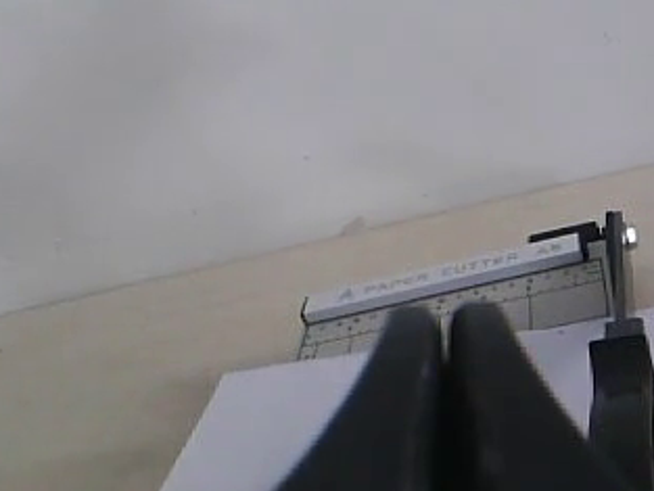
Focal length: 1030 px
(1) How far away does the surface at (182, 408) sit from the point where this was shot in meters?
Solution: 0.661 m.
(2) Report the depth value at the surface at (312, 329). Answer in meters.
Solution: 0.608 m.
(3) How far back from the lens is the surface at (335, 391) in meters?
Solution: 0.547 m.
